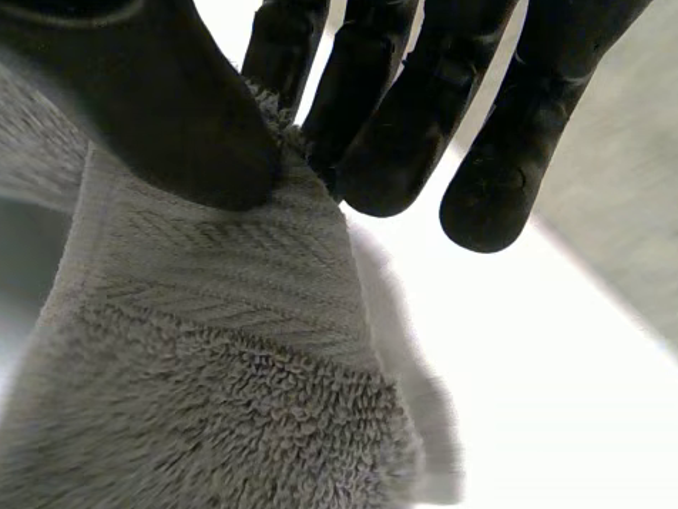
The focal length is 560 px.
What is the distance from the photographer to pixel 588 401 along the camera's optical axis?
51.8 cm

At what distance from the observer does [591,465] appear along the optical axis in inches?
18.65

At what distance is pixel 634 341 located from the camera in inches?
24.67

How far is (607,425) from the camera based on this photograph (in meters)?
0.511

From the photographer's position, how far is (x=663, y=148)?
0.614 m

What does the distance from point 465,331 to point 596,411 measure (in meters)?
0.142

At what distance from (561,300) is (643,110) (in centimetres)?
22.1

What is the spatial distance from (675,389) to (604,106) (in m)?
0.313

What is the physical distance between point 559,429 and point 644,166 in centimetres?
32.2

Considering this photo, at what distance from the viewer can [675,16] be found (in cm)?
58.0

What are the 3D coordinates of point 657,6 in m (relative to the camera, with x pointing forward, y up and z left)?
(0.586, 0.253, -0.324)

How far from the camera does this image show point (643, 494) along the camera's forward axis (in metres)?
0.485

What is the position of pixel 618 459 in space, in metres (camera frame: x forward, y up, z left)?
(0.493, -0.176, -0.240)

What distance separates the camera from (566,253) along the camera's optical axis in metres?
0.680

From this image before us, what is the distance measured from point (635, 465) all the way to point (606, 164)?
0.322m

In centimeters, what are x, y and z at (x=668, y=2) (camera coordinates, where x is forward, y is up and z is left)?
(58.0, 25.5, -33.2)

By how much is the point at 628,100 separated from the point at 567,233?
16.0 centimetres

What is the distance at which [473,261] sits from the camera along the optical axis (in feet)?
1.873
